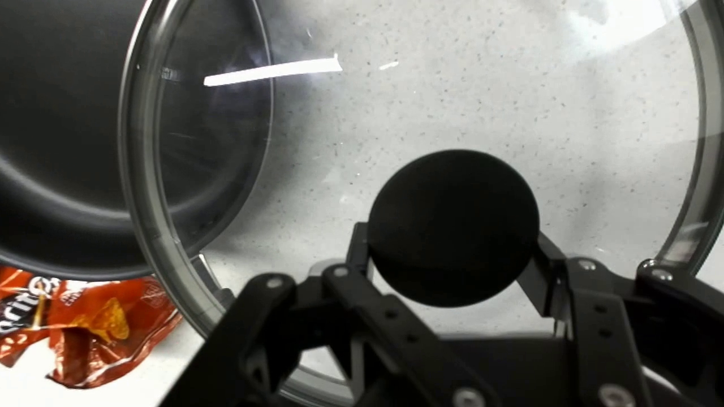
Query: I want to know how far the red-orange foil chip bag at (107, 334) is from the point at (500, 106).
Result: The 3D distance between the red-orange foil chip bag at (107, 334) and the point at (500, 106) comes to 352mm.
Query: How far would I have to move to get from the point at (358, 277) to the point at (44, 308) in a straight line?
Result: The Euclidean distance from the point at (358, 277) to the point at (44, 308) measures 323mm.
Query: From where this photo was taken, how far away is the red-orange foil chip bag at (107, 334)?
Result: Along the camera's viewing axis, the red-orange foil chip bag at (107, 334) is 331mm out.
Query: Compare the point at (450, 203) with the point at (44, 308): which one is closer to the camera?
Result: Of the point at (44, 308) and the point at (450, 203), the one nearer the lens is the point at (450, 203).
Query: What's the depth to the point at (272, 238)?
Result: The point at (272, 238) has a depth from the camera of 343mm.
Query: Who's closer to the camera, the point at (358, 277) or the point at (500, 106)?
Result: Comparing the point at (358, 277) with the point at (500, 106), the nearer to the camera is the point at (358, 277).
